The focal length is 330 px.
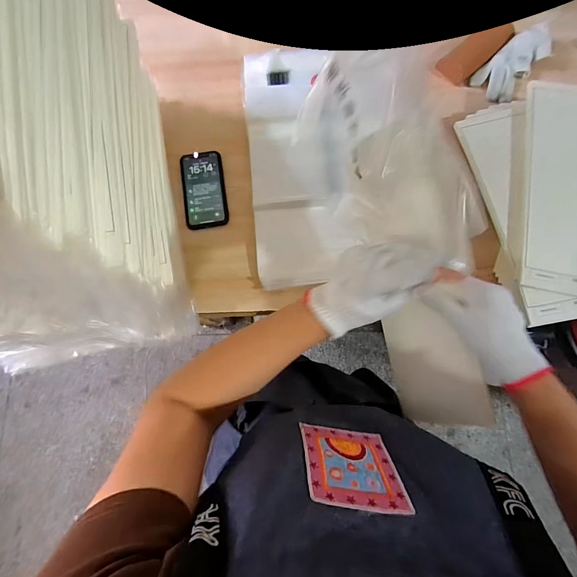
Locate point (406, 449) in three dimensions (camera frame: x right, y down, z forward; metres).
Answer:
(0.109, 0.149, 0.303)

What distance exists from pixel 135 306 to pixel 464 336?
0.36m

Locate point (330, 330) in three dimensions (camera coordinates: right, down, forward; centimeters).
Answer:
(4.4, 4.4, 34.8)

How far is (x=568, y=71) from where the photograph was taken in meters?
0.65

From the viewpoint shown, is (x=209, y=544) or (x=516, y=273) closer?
(x=209, y=544)

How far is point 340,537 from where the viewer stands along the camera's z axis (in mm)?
211

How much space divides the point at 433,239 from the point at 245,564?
0.38 meters

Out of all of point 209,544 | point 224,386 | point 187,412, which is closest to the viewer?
point 209,544

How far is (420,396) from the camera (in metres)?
0.44

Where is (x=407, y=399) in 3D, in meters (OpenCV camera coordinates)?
(0.165, 0.155, 0.456)

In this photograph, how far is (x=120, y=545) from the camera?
0.19 m

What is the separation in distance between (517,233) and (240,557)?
1.852 feet

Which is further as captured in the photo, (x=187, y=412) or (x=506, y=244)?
(x=506, y=244)

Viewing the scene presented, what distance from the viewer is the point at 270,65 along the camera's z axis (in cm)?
64.0

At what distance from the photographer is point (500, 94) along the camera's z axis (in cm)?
63.0

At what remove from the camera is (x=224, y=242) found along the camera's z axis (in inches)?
23.36

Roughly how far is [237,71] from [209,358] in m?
0.60

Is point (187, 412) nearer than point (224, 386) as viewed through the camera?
Yes

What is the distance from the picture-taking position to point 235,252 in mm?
590

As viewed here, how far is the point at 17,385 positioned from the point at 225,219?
132.4 centimetres

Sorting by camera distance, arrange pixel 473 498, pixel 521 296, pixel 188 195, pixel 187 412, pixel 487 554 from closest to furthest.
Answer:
pixel 487 554, pixel 473 498, pixel 187 412, pixel 521 296, pixel 188 195

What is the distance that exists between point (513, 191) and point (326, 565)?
584 millimetres

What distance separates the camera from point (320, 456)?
0.27m
